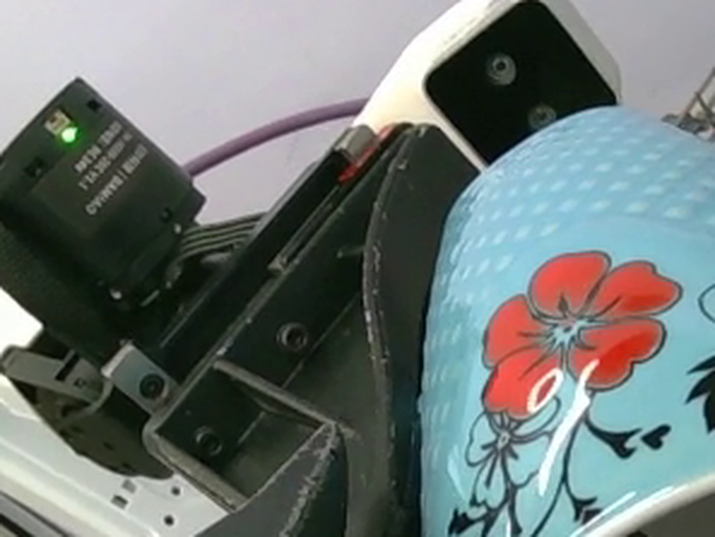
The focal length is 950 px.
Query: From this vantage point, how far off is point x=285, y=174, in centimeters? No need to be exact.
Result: The camera is 80 centimeters from point x=285, y=174.
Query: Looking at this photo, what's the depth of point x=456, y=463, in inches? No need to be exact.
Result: 5 inches, roughly.
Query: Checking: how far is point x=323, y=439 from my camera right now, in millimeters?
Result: Roughly 143 millimeters from the viewpoint.
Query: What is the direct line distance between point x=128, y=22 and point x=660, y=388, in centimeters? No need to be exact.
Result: Around 71 centimeters, point to point.
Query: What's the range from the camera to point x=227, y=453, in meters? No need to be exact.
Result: 0.20 meters from the camera.
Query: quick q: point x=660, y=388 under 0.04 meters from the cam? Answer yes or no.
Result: no
